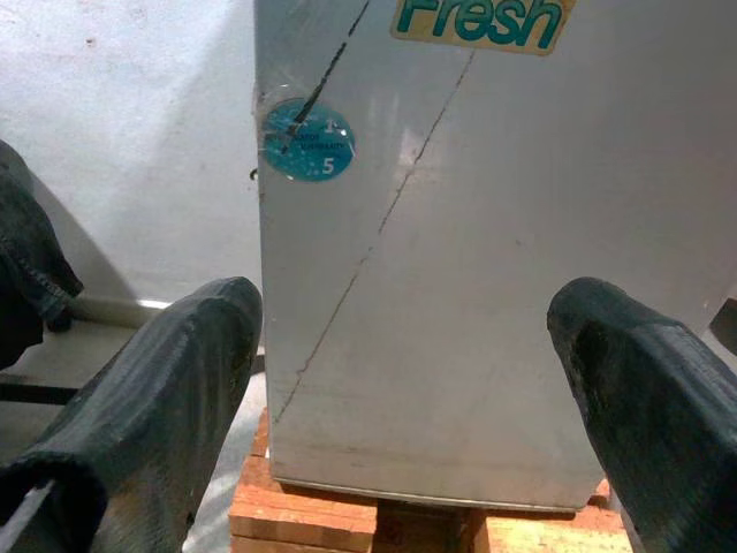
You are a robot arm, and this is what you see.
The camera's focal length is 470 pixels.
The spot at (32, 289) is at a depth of 25.4in.
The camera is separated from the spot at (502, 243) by 15.8in.
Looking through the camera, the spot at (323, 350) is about 19.2in away.
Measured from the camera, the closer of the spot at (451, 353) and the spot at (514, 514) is the spot at (451, 353).
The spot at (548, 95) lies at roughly 13.0in from the camera.
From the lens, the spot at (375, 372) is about 19.5in away.
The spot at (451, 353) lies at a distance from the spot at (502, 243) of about 5.2in.
